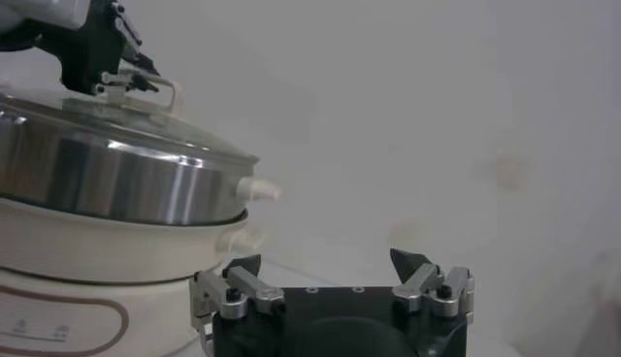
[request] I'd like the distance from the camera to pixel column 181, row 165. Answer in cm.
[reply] Approx. 28.4 cm
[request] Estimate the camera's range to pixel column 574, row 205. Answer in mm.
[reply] Approx. 594 mm
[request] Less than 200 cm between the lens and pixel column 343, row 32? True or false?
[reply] True
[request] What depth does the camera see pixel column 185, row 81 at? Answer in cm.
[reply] Approx. 70.7 cm
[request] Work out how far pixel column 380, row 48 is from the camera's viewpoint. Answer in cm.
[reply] Approx. 62.8 cm
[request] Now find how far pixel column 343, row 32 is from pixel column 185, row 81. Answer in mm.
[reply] Approx. 358 mm
